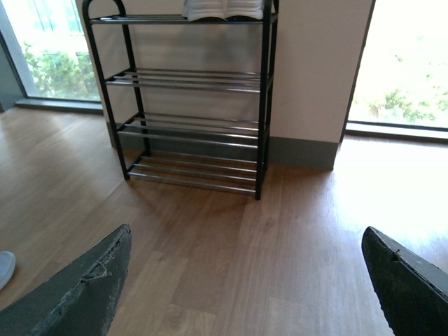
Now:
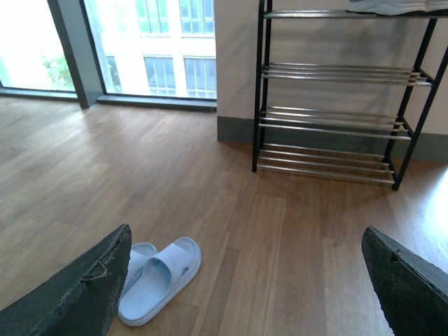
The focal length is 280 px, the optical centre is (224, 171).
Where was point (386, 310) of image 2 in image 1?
on the gripper
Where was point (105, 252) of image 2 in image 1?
on the gripper
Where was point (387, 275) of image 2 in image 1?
on the gripper
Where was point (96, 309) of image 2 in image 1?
on the gripper
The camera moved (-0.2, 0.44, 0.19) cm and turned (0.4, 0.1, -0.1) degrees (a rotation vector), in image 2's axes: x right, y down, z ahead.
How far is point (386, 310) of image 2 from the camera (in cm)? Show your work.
Match in image 1: it moves with the camera, so can't triangulate
Depth ≈ 8.6 cm
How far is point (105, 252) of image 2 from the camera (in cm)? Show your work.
Match in image 1: it moves with the camera, so can't triangulate
Depth ≈ 8.0 cm
